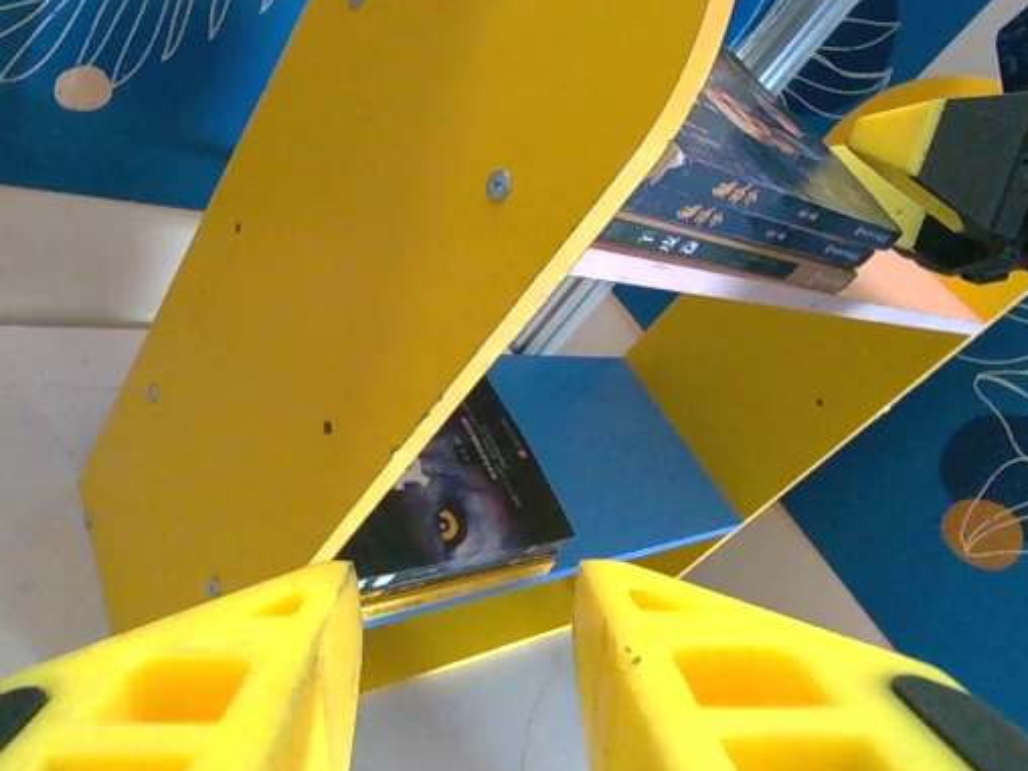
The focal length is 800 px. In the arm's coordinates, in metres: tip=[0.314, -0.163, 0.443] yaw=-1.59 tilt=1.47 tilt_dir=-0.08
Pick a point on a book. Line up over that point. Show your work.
Book: pixel (739, 154)
Going straight down, the gripper lands: below the image
Offset right in the image ≈ 0.107 m
Offset up in the image ≈ 0.220 m
Image right, in the arm's axes = (cos(yaw), sin(yaw)) = (cos(-1.59), sin(-1.59)) = (-0.019, -1.000)
Image up, in the arm's axes = (-sin(yaw), cos(yaw)) = (1.000, -0.019)
Move = offset right · image right + offset up · image up = 0.107 · (-0.019, -1.000) + 0.220 · (1.000, -0.019) = (0.218, -0.111) m
Target = tip + move = (0.314, -0.163) + (0.218, -0.111) = (0.532, -0.274) m
Distance to move = √(0.218² + (-0.111)²) = 0.245 m
Already lined up (within 0.02 m)? 0.245 ≥ 0.02, so no
